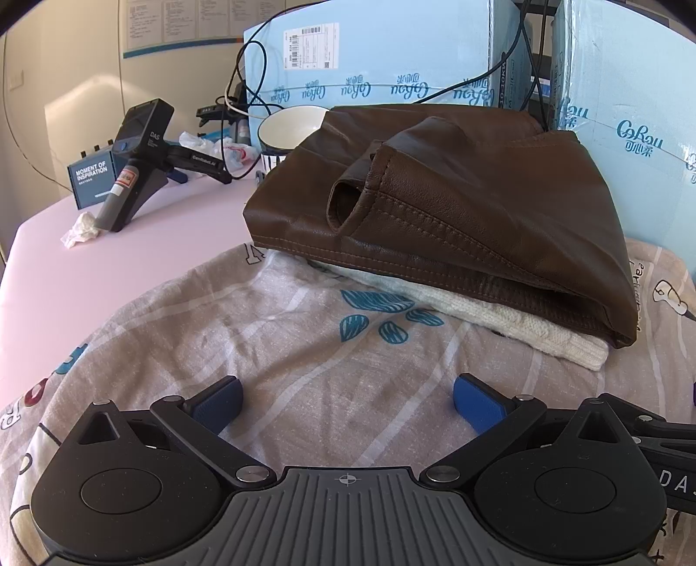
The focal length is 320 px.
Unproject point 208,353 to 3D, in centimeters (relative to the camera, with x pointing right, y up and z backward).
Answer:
(-7.3, -2.7, -15.4)

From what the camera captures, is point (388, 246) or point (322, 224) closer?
point (388, 246)

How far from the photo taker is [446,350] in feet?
0.530

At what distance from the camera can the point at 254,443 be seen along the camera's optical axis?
0.386 feet

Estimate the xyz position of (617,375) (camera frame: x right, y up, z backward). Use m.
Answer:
(0.158, -0.044, -0.139)

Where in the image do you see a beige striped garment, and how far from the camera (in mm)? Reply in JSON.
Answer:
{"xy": [244, 330], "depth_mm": 161}

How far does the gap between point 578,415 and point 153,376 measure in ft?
0.582

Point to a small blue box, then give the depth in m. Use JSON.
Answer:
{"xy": [92, 178], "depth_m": 0.416}

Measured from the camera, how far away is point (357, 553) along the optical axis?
0.132ft

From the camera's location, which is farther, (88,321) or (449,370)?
(88,321)

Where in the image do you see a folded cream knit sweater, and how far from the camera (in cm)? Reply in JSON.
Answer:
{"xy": [530, 330], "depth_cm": 15.6}

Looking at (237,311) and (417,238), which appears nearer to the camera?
(417,238)

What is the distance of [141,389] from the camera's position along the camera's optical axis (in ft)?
0.431

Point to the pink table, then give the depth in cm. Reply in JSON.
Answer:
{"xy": [131, 261], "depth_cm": 26.3}

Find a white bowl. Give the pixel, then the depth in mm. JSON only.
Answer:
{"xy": [292, 131], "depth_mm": 399}

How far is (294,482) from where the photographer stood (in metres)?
0.058

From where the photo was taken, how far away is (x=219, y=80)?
1.540 metres

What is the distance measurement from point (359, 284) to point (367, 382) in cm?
6.6

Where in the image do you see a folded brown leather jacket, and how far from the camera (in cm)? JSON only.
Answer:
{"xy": [456, 196], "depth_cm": 12.2}

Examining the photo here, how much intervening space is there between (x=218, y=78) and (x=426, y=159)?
2048 millimetres

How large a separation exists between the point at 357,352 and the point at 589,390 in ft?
0.425

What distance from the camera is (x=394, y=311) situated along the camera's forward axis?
178 mm

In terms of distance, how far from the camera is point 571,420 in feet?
0.237
